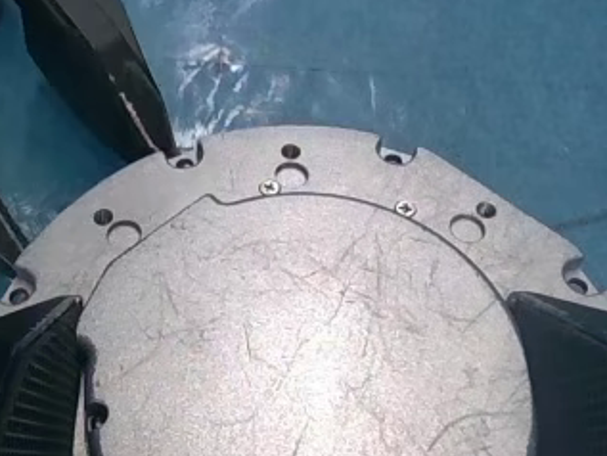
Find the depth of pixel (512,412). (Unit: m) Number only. 0.10
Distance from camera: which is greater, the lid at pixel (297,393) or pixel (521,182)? pixel (521,182)
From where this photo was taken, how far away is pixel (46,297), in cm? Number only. 10
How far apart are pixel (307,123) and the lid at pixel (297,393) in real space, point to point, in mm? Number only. 84
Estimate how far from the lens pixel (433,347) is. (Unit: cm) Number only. 10
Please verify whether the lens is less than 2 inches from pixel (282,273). no
